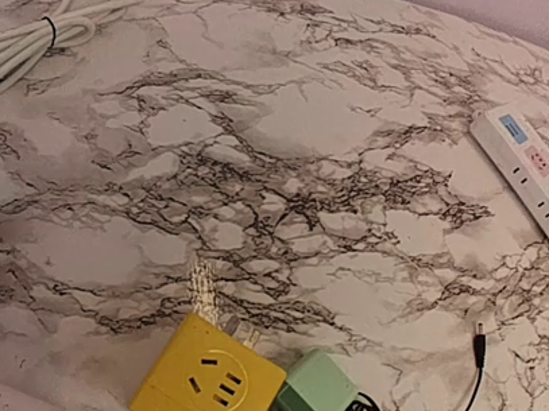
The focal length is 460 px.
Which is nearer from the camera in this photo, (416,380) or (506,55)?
(416,380)

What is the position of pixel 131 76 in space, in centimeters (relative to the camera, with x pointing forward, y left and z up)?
(35.6, 11.8, 10.8)

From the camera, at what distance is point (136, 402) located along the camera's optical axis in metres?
0.192

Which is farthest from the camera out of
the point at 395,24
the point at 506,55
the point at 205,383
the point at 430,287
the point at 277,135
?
the point at 506,55

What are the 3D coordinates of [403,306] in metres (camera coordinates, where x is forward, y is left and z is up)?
(0.323, -0.096, -0.075)

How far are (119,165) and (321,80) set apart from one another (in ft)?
0.671

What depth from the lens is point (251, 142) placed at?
1.170 ft

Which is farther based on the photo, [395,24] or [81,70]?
[395,24]

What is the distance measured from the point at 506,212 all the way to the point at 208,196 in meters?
0.287

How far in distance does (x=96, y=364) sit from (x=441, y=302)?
25.5 centimetres

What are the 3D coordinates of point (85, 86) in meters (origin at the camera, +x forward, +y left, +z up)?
(0.339, 0.152, 0.097)

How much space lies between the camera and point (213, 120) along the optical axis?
1.171ft

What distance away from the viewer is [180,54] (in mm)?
383

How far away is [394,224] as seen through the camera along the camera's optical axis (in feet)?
1.175

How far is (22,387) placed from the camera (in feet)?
0.739

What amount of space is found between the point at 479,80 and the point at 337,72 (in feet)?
0.675

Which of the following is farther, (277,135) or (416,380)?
(277,135)

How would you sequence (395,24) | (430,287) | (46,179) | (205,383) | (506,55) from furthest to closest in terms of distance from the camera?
(506,55)
(395,24)
(430,287)
(46,179)
(205,383)

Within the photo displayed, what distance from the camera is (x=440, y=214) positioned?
1.241ft

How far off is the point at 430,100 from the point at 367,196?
0.537 ft

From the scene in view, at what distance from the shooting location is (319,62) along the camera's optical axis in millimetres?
429

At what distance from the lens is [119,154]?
12.56 inches

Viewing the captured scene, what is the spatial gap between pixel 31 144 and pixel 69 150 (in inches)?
1.19
